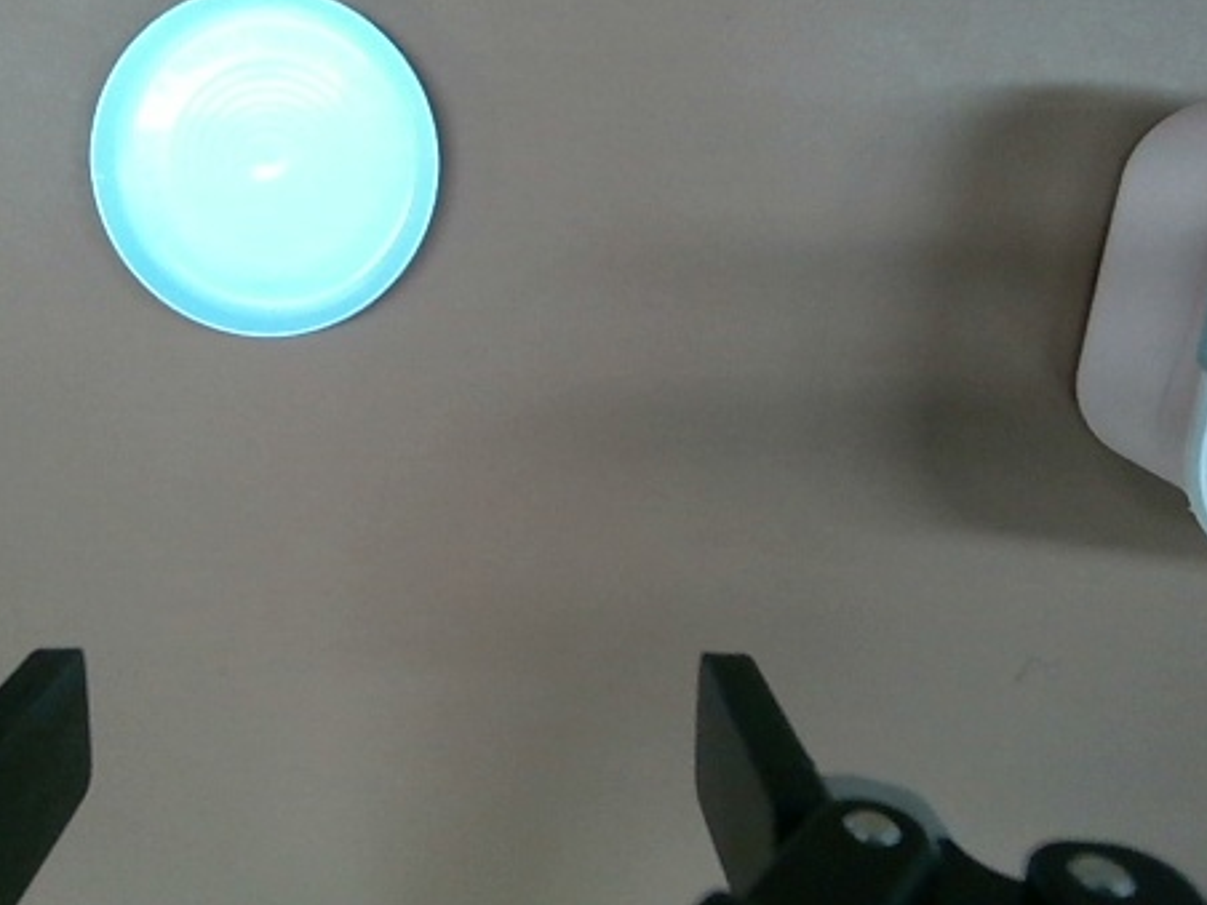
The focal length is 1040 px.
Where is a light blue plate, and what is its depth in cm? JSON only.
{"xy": [263, 124], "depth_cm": 55.8}
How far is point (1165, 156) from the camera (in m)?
0.511
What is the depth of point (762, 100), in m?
0.560
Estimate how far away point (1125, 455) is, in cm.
54.4
